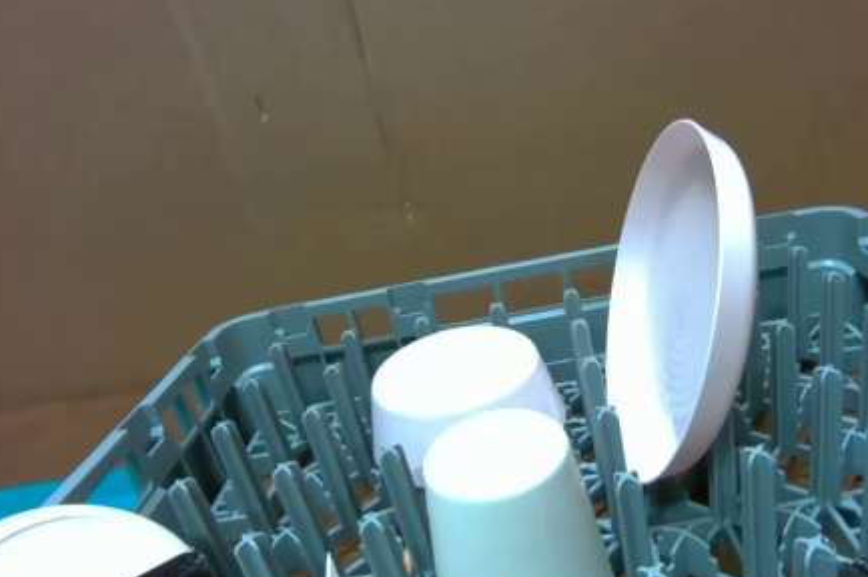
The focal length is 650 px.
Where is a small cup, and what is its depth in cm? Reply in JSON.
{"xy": [512, 511], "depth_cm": 22.8}
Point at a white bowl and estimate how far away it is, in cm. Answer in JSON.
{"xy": [684, 283], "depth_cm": 35.5}
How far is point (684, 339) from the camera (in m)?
0.348
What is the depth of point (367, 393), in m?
0.499
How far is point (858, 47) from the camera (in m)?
0.512
